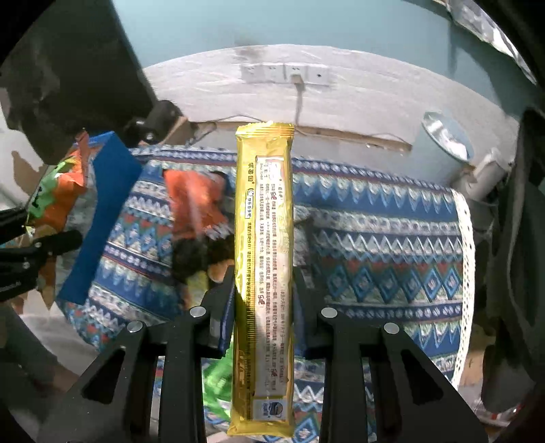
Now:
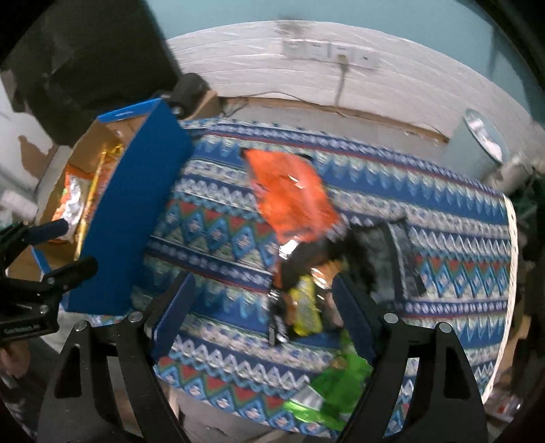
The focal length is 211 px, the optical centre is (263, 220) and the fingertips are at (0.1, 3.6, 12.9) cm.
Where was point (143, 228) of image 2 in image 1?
[100, 235]
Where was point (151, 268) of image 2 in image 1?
[102, 265]
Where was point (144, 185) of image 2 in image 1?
[99, 200]
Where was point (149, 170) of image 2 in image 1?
[103, 188]
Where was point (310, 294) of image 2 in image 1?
[203, 286]
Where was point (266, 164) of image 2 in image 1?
[175, 181]
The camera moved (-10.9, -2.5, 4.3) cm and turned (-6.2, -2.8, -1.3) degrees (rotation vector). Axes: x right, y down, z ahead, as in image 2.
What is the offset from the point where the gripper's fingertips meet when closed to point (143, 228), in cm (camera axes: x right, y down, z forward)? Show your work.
Match in image 1: (100, 235)
Lens distortion: too large to triangulate
Depth by eye ≈ 26.3 cm
Right of the camera ≈ -17.0 cm
Down from the camera ≈ 1.2 cm
From the fingertips = (right, down, depth) − fingertips = (-17.0, 1.2, 26.3) − (0.1, 3.6, 12.9) = (-17.1, -2.4, 13.4) cm
Is that point where the fingertips would close? no
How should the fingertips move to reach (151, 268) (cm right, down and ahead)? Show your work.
Match in image 1: (102, 265)
Lens distortion: too large to triangulate
Depth by eye ≈ 24.8 cm
Right of the camera ≈ -15.1 cm
Down from the camera ≈ 6.4 cm
From the fingertips = (right, down, depth) − fingertips = (-15.1, 6.4, 24.8) − (0.1, 3.6, 12.9) = (-15.2, 2.8, 11.9) cm
Is that point where the fingertips would close? no
